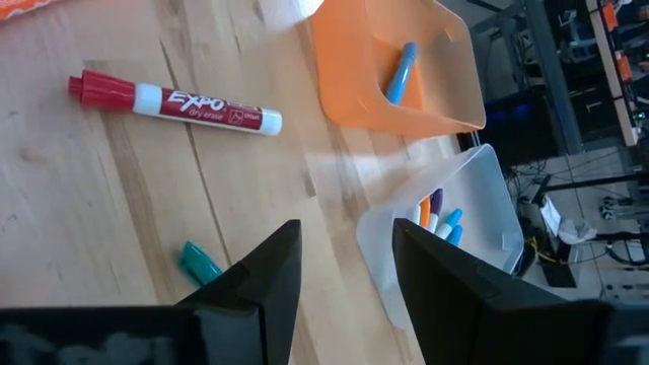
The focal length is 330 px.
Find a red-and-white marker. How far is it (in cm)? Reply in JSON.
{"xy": [104, 91], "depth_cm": 16.5}
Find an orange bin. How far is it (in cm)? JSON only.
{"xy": [363, 28], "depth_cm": 24.2}
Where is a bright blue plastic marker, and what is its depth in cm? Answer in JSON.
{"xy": [395, 91], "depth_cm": 33.9}
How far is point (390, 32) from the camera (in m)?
0.357
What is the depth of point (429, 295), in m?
0.084
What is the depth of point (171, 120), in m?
0.199
